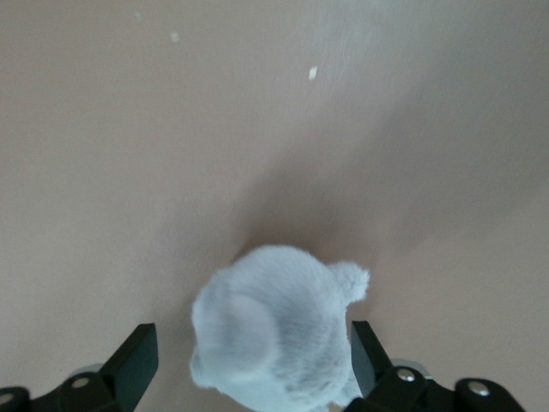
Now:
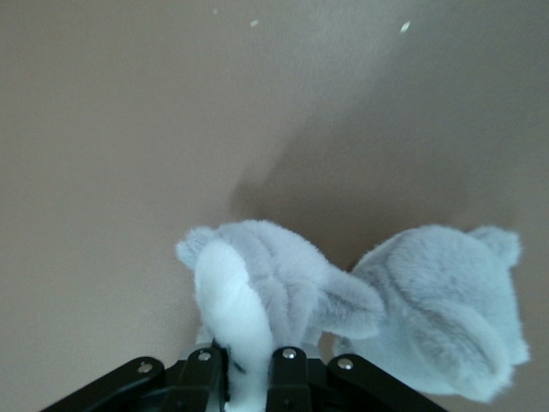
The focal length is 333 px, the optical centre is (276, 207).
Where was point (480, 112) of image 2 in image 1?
[364, 169]
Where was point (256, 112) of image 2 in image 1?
[161, 126]
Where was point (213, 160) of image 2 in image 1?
[111, 163]
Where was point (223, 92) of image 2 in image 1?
[131, 100]
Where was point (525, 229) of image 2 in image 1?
[389, 282]
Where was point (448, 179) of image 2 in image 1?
[328, 224]
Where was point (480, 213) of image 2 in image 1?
[353, 260]
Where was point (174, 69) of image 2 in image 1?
[86, 66]
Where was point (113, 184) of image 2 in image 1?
[3, 167]
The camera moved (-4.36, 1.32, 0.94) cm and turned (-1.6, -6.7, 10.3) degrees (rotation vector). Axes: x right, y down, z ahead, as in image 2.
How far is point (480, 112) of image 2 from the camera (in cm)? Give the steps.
In image 1: (364, 169)
Lens distortion: small
Without the rotation = (364, 169) rotated by (1.6, 6.7, -10.3) degrees = (398, 139)
Parallax in x = 398 - 480 = -82 px
Pixels from centre = 398 - 276 = 122 px
Depth = (focal length * move right - pixels from centre * move ahead) / parallax = (333 * (-4.36) - 122 * 0.94) / (-82) = (-1451.88 - 114.68) / (-82) = -1566.56 / (-82) = 19.1 cm
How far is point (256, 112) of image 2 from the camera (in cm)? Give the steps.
In image 1: (161, 126)
Lens distortion: small
Without the rotation = (161, 126) rotated by (1.6, 6.7, -10.3) degrees = (189, 137)
Parallax in x = 189 - 256 = -67 px
Pixels from centre = 189 - 276 = -87 px
Depth = (focal length * move right - pixels from centre * move ahead) / parallax = (333 * (-4.36) - (-87) * 0.94) / (-67) = (-1451.88 - (-81.78)) / (-67) = -1370.1 / (-67) = 20.4 cm
